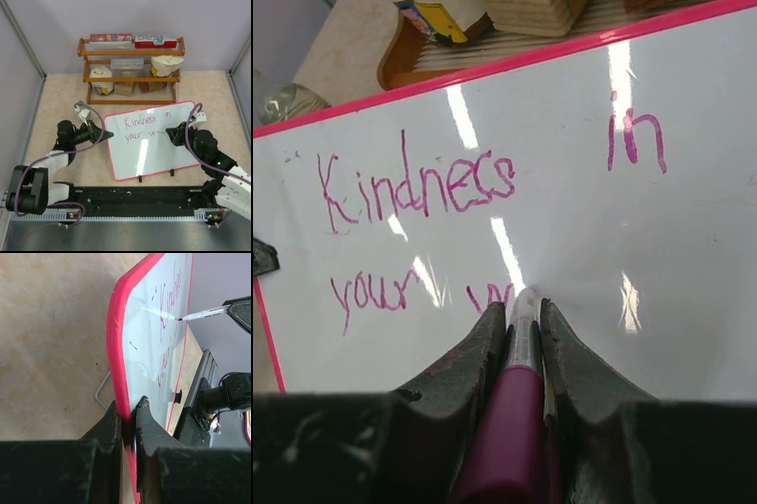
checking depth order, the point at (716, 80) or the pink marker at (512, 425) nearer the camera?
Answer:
the pink marker at (512, 425)
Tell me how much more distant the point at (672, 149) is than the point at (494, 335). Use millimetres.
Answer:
60 mm
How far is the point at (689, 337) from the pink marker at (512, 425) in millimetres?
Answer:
135 mm
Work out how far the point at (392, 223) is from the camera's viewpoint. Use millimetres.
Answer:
258 mm
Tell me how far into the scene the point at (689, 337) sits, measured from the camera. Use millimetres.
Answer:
182 mm
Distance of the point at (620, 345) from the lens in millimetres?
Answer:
199 mm
